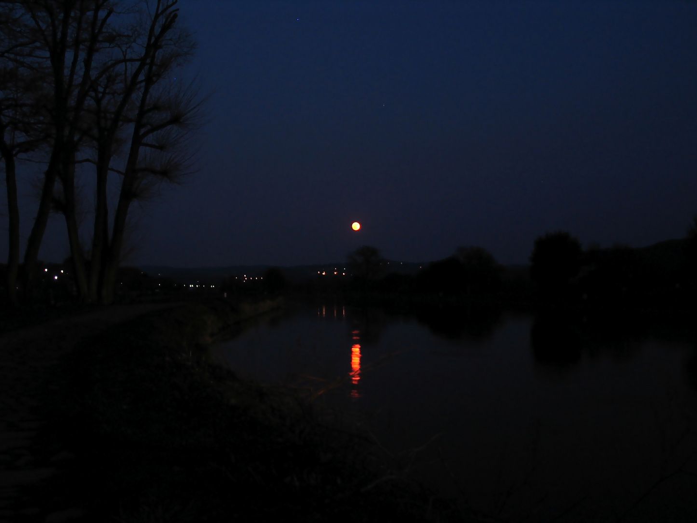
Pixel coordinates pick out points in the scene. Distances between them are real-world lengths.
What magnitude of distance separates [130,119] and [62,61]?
2559mm

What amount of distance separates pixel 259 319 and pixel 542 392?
1526cm

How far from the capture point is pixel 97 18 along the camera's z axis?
1641 cm

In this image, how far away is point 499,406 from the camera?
23.1 ft

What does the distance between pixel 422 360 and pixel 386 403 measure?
3.81 metres

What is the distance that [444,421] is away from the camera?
6.26m

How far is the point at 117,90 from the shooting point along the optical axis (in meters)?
17.9

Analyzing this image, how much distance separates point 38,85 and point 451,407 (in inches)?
428

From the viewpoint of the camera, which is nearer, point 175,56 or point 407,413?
point 407,413

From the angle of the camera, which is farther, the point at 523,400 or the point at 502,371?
the point at 502,371

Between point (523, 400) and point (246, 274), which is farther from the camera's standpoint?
point (246, 274)

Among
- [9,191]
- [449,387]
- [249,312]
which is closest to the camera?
[449,387]

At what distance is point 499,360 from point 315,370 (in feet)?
19.6

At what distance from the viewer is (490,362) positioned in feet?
34.6

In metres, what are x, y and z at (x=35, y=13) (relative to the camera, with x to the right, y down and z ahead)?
(-6.68, -5.29, 12.00)

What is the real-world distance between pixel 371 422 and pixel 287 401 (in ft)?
3.46

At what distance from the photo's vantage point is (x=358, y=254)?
69618 millimetres

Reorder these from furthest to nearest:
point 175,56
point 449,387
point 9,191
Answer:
point 175,56 > point 9,191 > point 449,387

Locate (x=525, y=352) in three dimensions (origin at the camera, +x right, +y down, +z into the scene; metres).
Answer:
(3.83, 1.96, 12.04)

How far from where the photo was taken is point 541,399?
7466mm

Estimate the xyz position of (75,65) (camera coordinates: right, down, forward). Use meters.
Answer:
(-8.28, -5.94, 17.01)

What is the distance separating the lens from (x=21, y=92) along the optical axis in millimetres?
11525

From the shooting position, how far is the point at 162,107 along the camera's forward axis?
58.6 feet
